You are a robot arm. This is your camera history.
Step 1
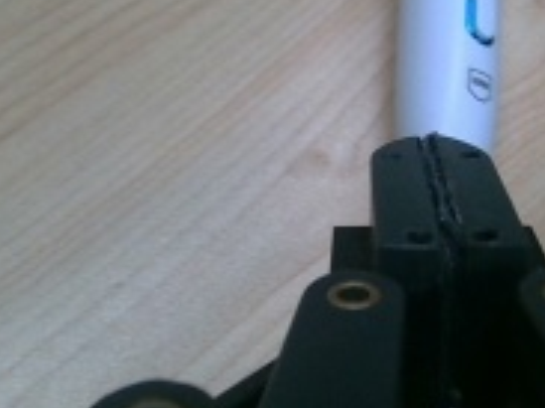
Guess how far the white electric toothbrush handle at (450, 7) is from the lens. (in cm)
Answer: 14.5 cm
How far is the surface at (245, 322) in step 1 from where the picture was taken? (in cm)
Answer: 14.2 cm
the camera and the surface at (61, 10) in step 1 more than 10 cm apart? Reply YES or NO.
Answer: YES
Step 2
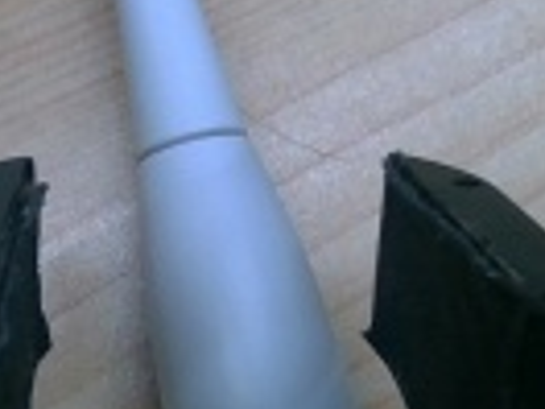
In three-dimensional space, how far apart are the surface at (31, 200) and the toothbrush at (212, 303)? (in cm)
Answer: 2.2 cm
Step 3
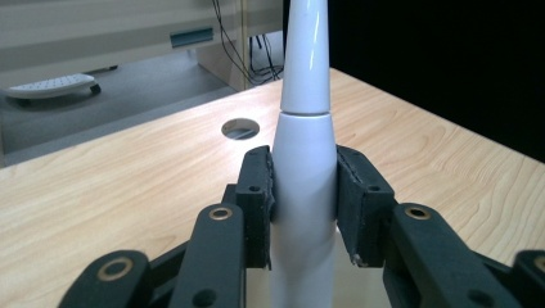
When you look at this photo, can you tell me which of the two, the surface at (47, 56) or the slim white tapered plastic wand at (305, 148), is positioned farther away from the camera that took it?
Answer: the surface at (47, 56)
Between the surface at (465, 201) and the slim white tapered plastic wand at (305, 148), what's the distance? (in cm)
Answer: 27.0 cm
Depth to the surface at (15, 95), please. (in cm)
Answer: 140.3 cm
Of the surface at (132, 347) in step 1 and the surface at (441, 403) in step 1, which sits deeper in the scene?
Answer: the surface at (132, 347) in step 1
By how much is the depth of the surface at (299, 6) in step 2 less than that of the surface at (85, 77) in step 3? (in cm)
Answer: 138.8 cm
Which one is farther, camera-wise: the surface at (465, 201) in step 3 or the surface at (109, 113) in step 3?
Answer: the surface at (109, 113) in step 3
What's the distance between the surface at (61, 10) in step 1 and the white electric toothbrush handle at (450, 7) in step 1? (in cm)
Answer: 9.5 cm
